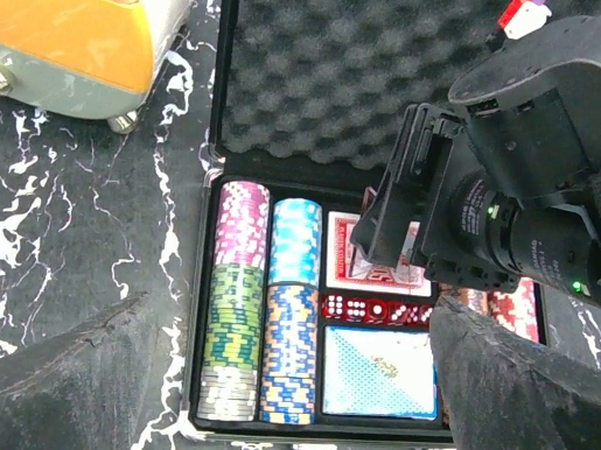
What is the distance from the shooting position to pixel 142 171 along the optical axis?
0.430 metres

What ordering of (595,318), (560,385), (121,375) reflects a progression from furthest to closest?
1. (595,318)
2. (121,375)
3. (560,385)

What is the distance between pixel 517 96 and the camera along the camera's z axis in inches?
7.09

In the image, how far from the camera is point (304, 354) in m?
0.360

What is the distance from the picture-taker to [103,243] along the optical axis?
0.402m

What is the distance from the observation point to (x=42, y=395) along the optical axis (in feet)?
0.268

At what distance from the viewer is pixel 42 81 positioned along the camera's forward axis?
1.200 ft

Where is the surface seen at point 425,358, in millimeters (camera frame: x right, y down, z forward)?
(99, 106, 395)

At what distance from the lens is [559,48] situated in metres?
0.177

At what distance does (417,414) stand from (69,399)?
33.6 cm

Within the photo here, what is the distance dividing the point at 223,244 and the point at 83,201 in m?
0.128

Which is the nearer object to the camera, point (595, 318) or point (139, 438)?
point (139, 438)

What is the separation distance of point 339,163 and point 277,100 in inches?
3.23

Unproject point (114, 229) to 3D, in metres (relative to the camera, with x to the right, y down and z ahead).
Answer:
(-0.150, 0.004, 0.409)

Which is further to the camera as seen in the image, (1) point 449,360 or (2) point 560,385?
(1) point 449,360

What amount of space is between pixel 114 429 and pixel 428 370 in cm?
32.2

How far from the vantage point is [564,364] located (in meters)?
0.091

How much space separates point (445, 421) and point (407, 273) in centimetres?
11.9

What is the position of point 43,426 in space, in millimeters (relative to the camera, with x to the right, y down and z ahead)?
(-43, 34, 82)

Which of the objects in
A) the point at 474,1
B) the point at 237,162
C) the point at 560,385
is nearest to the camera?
the point at 560,385

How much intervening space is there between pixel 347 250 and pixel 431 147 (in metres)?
0.138

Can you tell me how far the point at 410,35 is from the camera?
0.329 m

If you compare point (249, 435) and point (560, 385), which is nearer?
point (560, 385)
